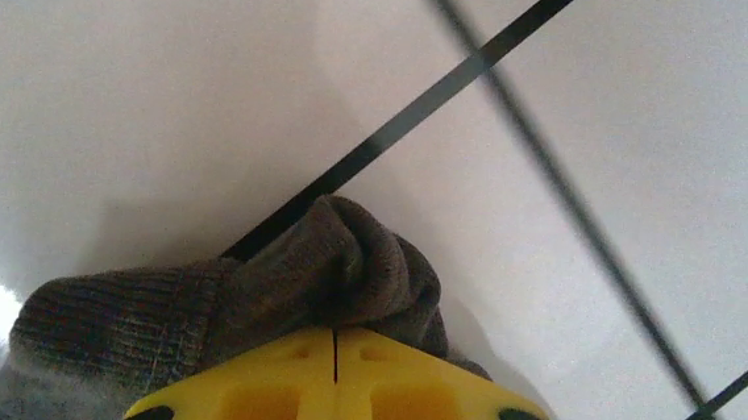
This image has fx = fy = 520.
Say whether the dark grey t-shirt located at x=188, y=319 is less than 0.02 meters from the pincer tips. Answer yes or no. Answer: No
